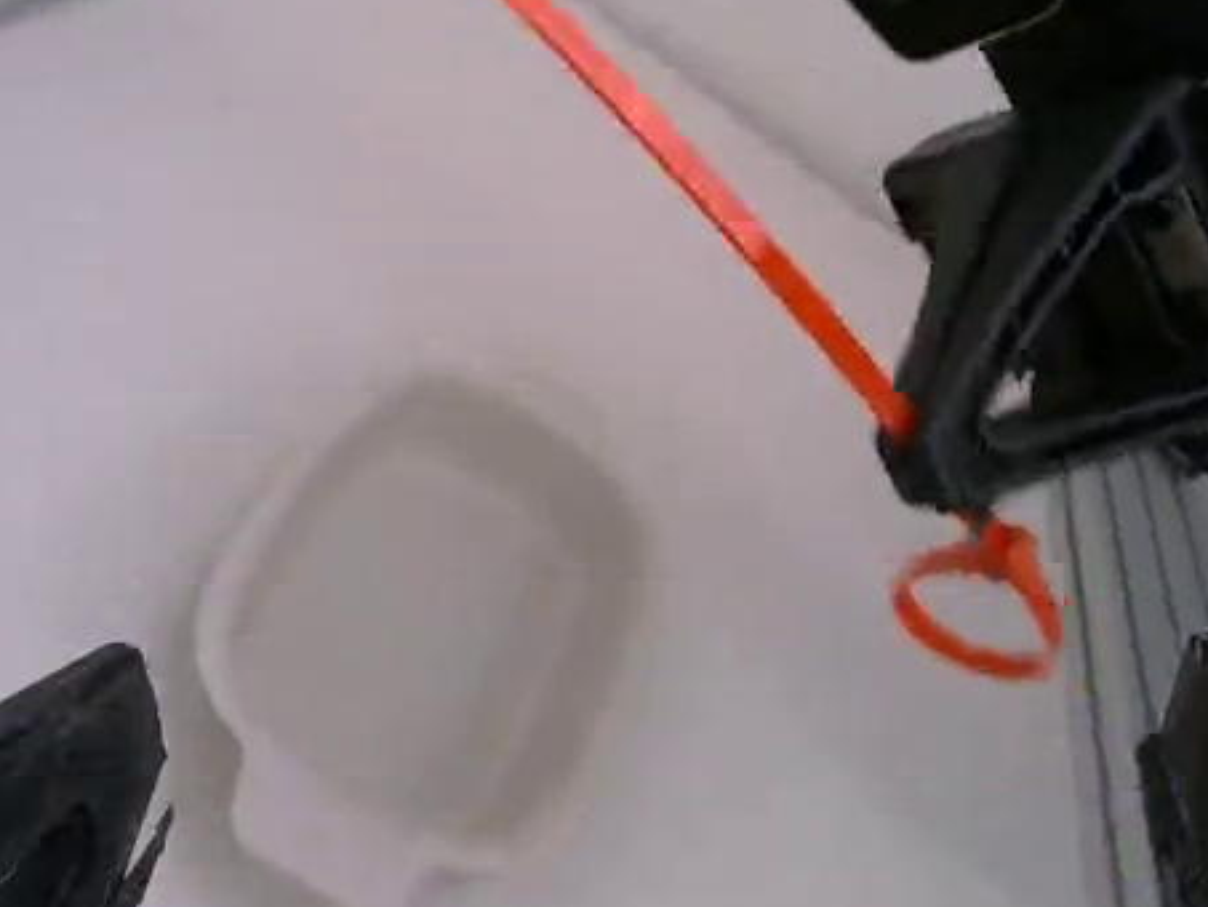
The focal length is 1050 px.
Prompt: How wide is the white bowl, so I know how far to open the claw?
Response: 14.2 centimeters

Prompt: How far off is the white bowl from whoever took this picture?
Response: 39.7 centimeters

